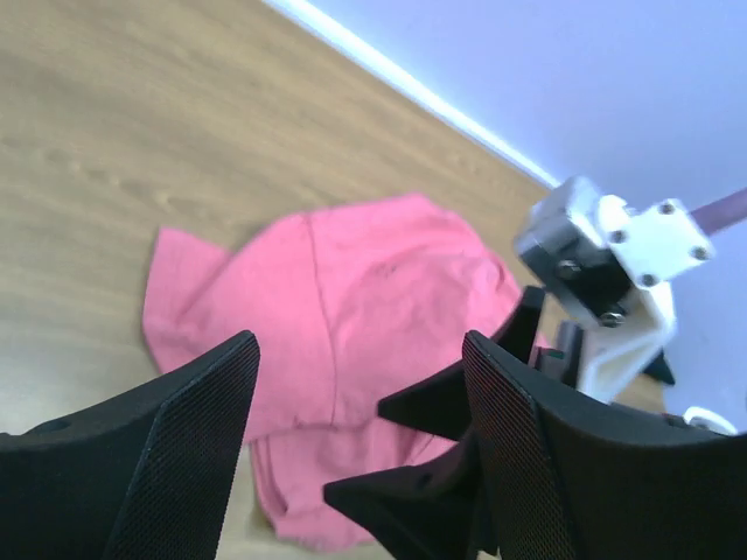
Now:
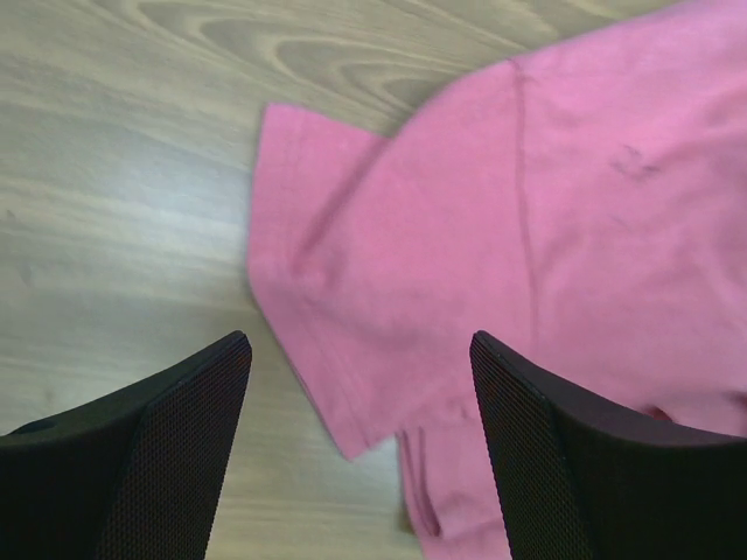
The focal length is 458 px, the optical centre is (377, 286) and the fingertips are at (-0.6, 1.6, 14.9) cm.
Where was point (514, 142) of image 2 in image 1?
[311, 255]
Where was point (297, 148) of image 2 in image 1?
[179, 253]
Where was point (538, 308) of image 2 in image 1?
[336, 350]
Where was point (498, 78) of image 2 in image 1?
[298, 221]
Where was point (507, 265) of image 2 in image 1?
[314, 323]
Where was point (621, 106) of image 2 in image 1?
[368, 240]
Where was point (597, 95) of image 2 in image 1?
[353, 233]
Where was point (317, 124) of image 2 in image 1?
[192, 240]
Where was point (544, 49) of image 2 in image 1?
[321, 210]
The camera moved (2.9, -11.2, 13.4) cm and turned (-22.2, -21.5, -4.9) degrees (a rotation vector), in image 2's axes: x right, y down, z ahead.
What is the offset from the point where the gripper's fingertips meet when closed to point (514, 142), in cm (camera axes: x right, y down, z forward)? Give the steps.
Match in image 1: (311, 255)
Lens distortion: small
Without the rotation = (311, 255) rotated by (22.2, 21.5, 4.9) degrees = (502, 59)
Disparity in y = 59 - 142 = -83 px
Pixels from centre = 59 - 286 = -227 px
Depth = (focal length · move down - pixels from centre · move ahead) / disparity = (458 · (-11.2) - (-227) · 13.4) / (-83) = (-5129.6 - (-3041.8)) / (-83) = -2087.8 / (-83) = 25.2 cm
Right of the camera = (x - centre x) · depth / focal length = (514 - 377) · 25.2 / 458 = 7.5 cm
Down from the camera = (y - centre y) · depth / focal length = (142 - 286) · 25.2 / 458 = -7.9 cm
Offset = (right, down, depth) - fingertips = (7.5, -7.9, 25.2) - (-0.6, 1.6, 14.9) = (8.1, -9.5, 10.3) cm
Would closing now pinch that exact spot? no
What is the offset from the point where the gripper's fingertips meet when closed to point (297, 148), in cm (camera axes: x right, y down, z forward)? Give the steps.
Match in image 1: (179, 253)
Lens distortion: small
Without the rotation = (179, 253) rotated by (22.2, 21.5, 4.9) degrees = (364, 59)
Disparity in y = 59 - 148 = -89 px
Pixels from centre = 59 - 286 = -227 px
Depth = (focal length · move down - pixels from centre · move ahead) / disparity = (458 · (-11.2) - (-227) · 13.4) / (-89) = (-5129.6 - (-3041.8)) / (-89) = -2087.8 / (-89) = 23.5 cm
Right of the camera = (x - centre x) · depth / focal length = (297 - 377) · 23.5 / 458 = -4.1 cm
Down from the camera = (y - centre y) · depth / focal length = (148 - 286) · 23.5 / 458 = -7.1 cm
Offset = (right, down, depth) - fingertips = (-4.1, -7.1, 23.5) - (-0.6, 1.6, 14.9) = (-3.5, -8.7, 8.6) cm
Would closing now pinch that exact spot? no
